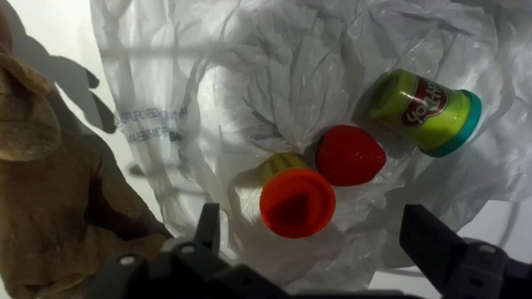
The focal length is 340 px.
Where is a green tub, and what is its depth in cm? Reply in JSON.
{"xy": [413, 106], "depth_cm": 22.3}
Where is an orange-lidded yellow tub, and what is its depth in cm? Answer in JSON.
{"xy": [298, 203], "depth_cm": 22.9}
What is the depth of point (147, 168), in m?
0.210
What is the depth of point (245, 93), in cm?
24.7
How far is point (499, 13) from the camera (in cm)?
23.3
